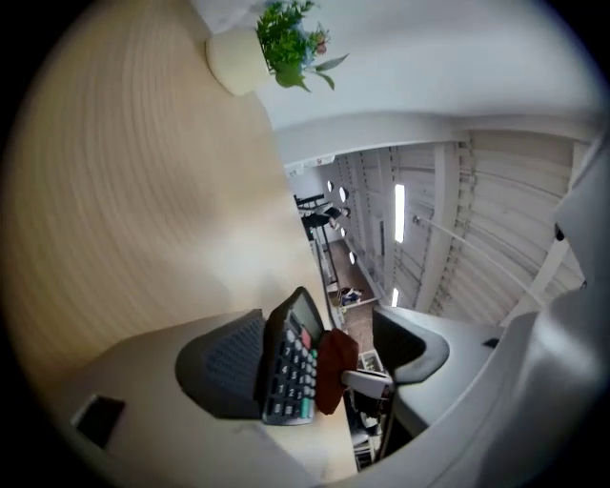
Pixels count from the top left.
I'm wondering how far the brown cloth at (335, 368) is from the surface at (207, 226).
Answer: About 10.7 inches
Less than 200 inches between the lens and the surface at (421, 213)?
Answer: Yes
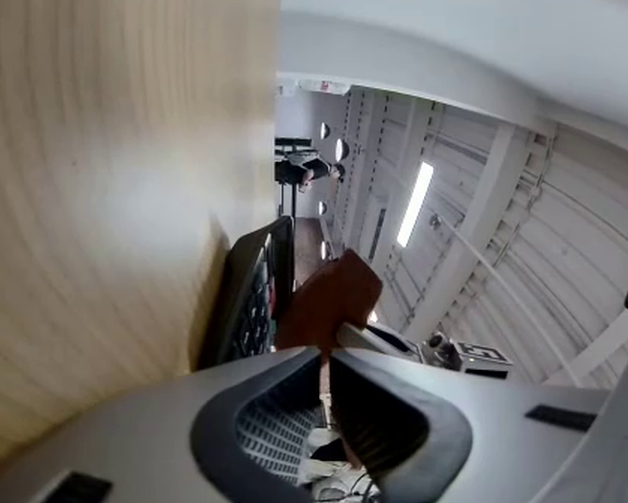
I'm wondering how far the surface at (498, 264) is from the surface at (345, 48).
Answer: About 96.9 inches
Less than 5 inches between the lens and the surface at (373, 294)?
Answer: No
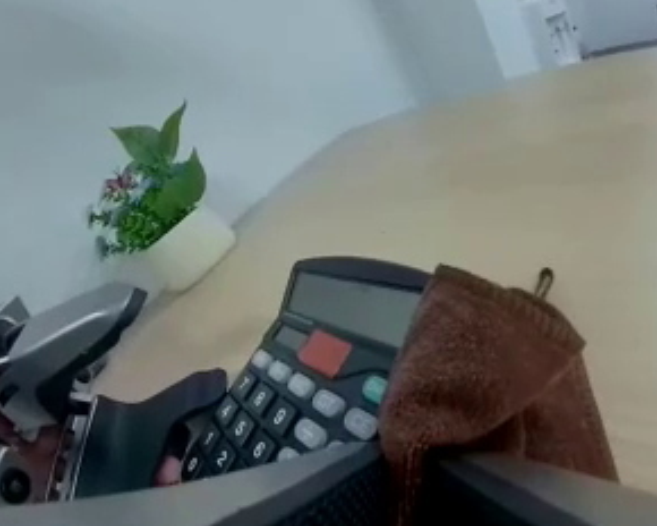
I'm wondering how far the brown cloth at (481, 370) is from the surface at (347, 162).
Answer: About 19.4 inches
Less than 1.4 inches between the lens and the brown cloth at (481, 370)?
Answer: No
